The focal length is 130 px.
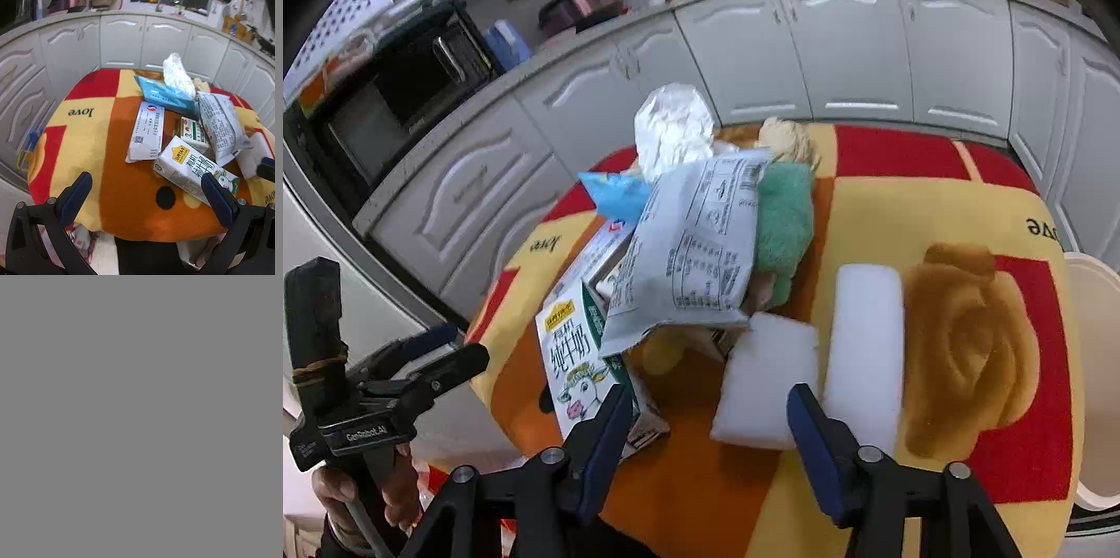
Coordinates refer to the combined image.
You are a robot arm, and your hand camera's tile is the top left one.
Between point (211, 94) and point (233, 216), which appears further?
point (211, 94)

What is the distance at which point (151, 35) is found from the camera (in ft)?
3.312

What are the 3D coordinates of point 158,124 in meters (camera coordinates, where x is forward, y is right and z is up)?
(0.211, 0.034, 0.021)

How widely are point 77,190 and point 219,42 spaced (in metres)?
1.619

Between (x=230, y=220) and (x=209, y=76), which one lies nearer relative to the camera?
(x=230, y=220)

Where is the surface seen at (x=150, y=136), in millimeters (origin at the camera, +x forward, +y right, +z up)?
(193, 19, 1)

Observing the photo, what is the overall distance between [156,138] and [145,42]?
131.5 cm

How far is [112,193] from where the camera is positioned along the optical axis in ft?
0.520

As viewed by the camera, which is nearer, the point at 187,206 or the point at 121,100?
the point at 187,206

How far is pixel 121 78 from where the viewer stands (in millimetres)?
330

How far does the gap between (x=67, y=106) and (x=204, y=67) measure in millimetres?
1516

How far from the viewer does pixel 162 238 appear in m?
0.131

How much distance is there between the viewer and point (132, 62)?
1.286 metres

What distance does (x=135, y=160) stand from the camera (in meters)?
0.181

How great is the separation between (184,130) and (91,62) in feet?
4.066

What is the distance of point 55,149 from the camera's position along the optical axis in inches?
7.51

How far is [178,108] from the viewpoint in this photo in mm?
213
